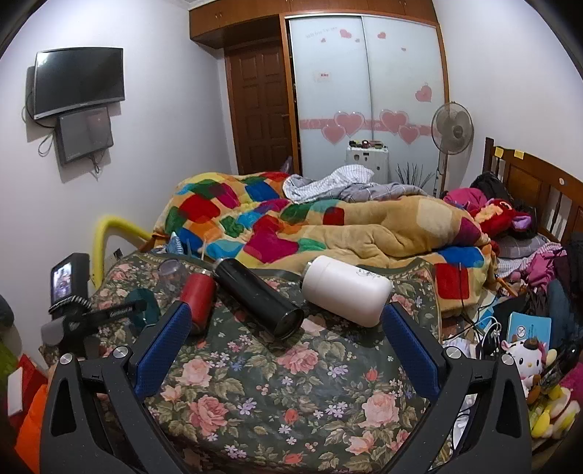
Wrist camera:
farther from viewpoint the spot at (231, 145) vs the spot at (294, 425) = the spot at (231, 145)
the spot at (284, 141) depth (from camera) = 2.68 meters
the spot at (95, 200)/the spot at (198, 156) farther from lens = the spot at (198, 156)
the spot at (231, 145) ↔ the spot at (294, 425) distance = 3.11 meters
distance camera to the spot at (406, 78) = 1.54 meters
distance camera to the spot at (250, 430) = 0.21 meters
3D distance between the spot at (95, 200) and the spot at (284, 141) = 2.25 meters
